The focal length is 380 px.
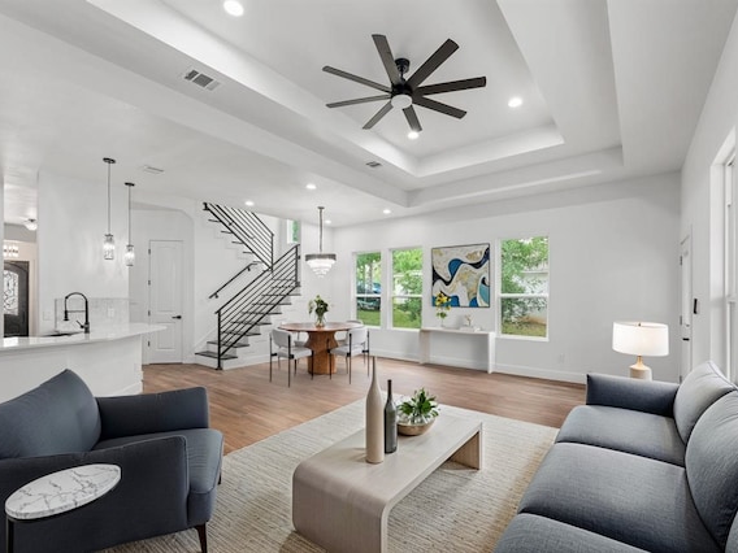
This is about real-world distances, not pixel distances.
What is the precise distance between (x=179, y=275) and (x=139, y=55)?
5.18 m

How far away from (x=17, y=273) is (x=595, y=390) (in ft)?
38.4

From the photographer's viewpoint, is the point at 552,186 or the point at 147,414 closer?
the point at 147,414

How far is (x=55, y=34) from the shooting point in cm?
255

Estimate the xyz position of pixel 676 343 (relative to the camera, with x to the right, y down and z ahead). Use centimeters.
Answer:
(388, 84, 464)

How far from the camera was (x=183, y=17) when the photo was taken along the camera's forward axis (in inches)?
106

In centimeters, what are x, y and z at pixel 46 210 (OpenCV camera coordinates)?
(-390, -79, 476)

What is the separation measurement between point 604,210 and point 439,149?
2.44 meters

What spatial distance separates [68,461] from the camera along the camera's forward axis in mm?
1618

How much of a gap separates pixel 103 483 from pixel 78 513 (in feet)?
1.23

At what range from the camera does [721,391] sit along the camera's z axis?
1.85 m

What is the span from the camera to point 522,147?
4599mm

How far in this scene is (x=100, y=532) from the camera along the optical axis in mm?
1656

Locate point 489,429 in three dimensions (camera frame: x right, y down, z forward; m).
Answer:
(1.16, 1.46, 3.59)

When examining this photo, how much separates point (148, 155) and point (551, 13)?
13.0ft

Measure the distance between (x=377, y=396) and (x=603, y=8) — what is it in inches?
107

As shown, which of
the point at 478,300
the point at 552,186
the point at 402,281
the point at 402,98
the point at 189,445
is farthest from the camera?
the point at 402,281

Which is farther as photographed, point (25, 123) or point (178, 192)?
point (178, 192)

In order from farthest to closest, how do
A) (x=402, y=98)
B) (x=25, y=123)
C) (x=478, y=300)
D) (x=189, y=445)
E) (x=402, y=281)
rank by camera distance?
(x=402, y=281) → (x=478, y=300) → (x=25, y=123) → (x=402, y=98) → (x=189, y=445)

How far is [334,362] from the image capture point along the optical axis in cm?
613

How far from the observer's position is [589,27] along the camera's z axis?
2.44 metres

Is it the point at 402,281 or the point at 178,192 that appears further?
the point at 402,281

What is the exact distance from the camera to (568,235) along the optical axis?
214 inches
